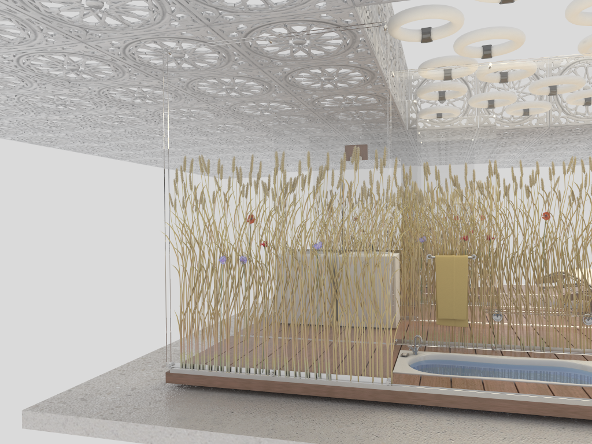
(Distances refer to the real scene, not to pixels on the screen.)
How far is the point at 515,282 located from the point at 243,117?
2.80 metres

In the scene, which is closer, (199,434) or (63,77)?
(199,434)

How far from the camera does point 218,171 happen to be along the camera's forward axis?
158 inches

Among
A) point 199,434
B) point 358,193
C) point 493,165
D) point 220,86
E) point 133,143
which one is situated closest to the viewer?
point 199,434

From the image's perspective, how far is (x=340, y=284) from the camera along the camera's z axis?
148 inches

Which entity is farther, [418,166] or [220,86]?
[418,166]

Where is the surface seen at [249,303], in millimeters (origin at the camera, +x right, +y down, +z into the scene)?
(-359, 627, 3958)

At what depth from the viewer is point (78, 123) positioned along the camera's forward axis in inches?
322

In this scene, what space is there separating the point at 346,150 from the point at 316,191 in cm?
37

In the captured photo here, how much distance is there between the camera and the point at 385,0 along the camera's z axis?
148 inches

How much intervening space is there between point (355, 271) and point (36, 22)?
3190 mm

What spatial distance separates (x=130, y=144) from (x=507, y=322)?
26.9 feet

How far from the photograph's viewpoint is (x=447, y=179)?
187 inches

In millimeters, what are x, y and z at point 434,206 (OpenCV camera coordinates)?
(1290, -148, 4776)

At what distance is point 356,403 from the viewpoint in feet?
12.4

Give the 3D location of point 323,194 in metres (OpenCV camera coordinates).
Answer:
(0.20, -0.20, 3.79)

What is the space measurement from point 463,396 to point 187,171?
2647 mm

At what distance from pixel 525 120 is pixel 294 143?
2.19 m

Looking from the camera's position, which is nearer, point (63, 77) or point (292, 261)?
point (292, 261)

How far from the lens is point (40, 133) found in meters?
9.02

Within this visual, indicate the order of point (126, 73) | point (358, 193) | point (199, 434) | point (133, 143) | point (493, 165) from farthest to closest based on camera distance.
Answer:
point (133, 143) → point (126, 73) → point (493, 165) → point (358, 193) → point (199, 434)

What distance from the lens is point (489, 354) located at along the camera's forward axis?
450 centimetres

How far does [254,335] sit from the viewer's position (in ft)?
13.0
